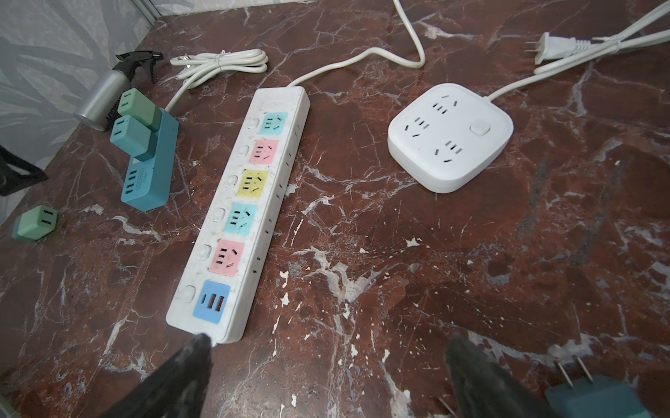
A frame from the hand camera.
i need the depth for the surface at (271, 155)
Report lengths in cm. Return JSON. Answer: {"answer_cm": 29.0}
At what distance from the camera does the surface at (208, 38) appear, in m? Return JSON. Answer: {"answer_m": 0.503}
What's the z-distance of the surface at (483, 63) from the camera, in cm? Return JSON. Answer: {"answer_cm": 29.7}
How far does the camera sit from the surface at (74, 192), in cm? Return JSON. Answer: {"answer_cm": 42.1}
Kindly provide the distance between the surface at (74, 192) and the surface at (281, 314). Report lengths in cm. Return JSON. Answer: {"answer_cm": 45.8}
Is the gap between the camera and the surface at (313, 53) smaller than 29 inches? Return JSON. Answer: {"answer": true}
